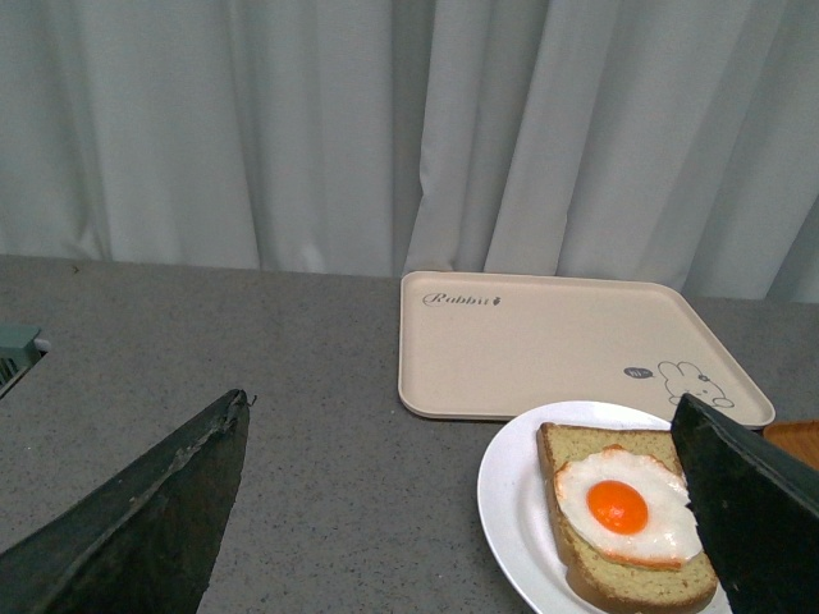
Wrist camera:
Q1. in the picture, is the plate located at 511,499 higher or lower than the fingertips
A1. lower

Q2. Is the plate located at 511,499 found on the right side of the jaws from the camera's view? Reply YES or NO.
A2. YES

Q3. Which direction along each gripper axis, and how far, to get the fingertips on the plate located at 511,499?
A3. 6.9 centimetres right / 24.6 centimetres down / 18.7 centimetres forward

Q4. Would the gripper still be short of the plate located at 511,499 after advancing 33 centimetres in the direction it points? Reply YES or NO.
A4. NO

